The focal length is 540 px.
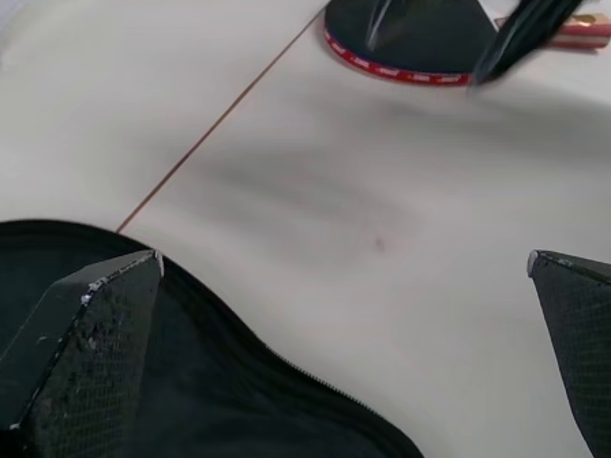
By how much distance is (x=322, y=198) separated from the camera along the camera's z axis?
31.6 cm

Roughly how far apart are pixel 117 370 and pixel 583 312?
7.2 cm

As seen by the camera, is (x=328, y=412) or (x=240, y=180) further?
(x=240, y=180)

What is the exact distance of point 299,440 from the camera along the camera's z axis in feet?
0.729

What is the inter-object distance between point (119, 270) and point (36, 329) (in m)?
0.018

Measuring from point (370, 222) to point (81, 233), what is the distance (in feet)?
0.510

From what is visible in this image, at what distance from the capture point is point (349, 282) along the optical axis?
27.9 cm

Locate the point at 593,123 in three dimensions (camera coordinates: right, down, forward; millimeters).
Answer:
(217, -80, 404)

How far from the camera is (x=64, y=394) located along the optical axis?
6.3 centimetres

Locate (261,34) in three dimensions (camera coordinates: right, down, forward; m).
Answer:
(-0.037, -0.160, 0.438)

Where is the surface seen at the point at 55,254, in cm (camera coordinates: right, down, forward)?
(-12.5, 1.3, 26.4)

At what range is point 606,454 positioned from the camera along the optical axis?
78 mm

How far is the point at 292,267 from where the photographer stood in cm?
28.2

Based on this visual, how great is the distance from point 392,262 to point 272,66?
19.8cm

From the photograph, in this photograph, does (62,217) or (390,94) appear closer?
(62,217)

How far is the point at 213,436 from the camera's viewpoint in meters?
0.220

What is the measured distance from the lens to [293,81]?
398mm

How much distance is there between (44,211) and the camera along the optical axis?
29.0 centimetres

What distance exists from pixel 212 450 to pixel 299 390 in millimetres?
44

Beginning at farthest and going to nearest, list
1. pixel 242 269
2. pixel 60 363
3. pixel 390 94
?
pixel 390 94 > pixel 242 269 > pixel 60 363

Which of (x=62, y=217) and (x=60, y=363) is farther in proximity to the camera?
(x=62, y=217)

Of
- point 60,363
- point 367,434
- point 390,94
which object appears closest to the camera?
point 60,363

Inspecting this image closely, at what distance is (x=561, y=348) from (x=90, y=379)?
7.5cm
